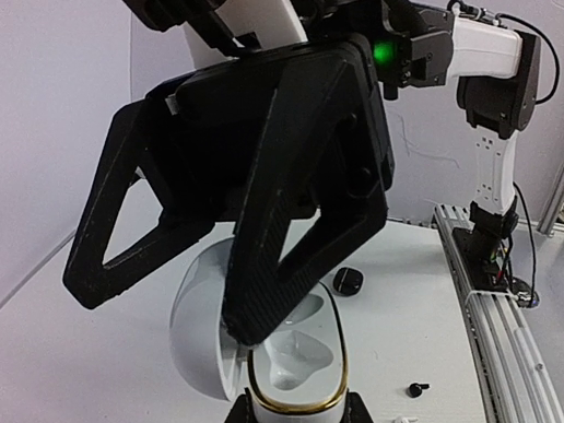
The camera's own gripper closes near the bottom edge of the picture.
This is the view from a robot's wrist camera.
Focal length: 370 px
1. Is the lid at [196, 325] sitting left or right of the fingertips? Reply in plain English.
The answer is left.
2. how far up or down should you move the gripper, in its own frame, to line up on the lid at [196, 325]? Reply in plain English.
Offset is 3 centimetres up.
